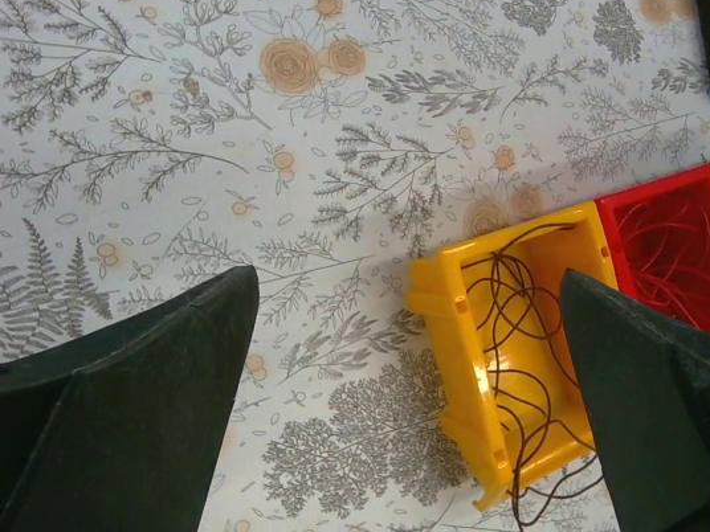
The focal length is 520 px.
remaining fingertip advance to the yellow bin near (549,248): 14.3 cm
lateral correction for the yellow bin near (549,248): 9.9 cm right
